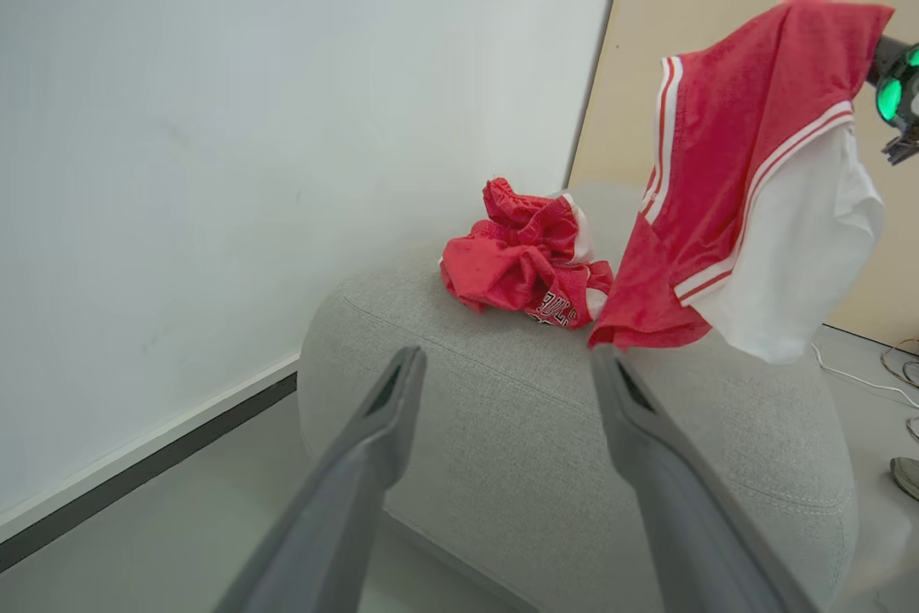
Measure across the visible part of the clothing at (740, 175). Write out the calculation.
Physical size ≈ 13.4 cm
Endpoints: (656, 154), (882, 213)
Size in pixels = √((882 − 656)² + (213 − 154)²) = 234 px
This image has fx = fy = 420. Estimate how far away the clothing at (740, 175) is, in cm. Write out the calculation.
Depth = focal length × physical size ÷ size in pixels = 420 × 13.4 ÷ 234 = 24.1 cm
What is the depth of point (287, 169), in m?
0.57
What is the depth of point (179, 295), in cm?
50.2
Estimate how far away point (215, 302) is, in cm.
55.0
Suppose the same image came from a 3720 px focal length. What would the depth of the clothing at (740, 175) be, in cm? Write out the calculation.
Depth = focal length × physical size ÷ size in pixels = 3720 × 13.4 ÷ 234 = 213.0 cm
